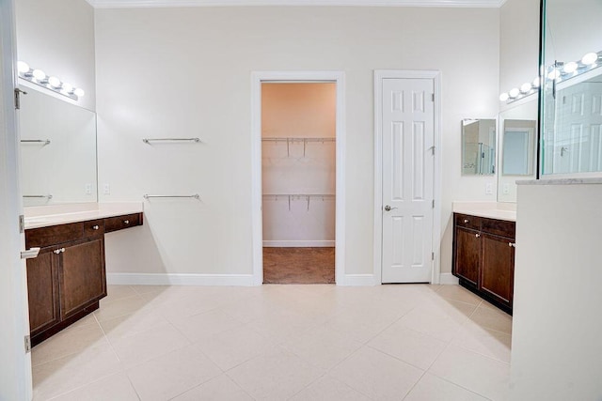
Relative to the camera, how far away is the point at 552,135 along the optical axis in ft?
4.14

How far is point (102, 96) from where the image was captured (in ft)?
9.51

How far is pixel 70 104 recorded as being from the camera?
8.66ft

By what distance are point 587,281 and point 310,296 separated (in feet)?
6.84

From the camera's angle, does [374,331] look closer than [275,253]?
Yes

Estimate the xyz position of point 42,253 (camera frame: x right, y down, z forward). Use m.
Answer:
(-1.84, 0.37, 1.85)

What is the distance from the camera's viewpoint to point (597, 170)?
1149 millimetres

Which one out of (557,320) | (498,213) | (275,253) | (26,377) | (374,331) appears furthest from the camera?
(275,253)

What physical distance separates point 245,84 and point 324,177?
2469mm

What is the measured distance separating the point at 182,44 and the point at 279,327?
3.05 meters

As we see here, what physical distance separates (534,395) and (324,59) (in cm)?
303

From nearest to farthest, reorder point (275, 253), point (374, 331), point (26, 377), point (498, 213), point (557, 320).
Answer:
point (557, 320) → point (26, 377) → point (374, 331) → point (498, 213) → point (275, 253)

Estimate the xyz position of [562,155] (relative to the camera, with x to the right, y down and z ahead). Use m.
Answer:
(1.23, -0.21, 1.23)

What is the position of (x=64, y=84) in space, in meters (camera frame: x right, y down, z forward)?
(-2.33, -1.15, 2.57)

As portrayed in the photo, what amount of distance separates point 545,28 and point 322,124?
372 centimetres

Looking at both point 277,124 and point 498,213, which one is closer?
point 498,213

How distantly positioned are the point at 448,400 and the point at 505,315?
135 cm

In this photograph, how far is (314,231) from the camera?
4.98 meters

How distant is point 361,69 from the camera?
9.35 feet

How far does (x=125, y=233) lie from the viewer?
296cm

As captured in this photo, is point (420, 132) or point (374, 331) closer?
point (374, 331)

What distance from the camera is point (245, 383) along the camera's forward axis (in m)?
1.46

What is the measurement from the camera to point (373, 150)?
9.44ft
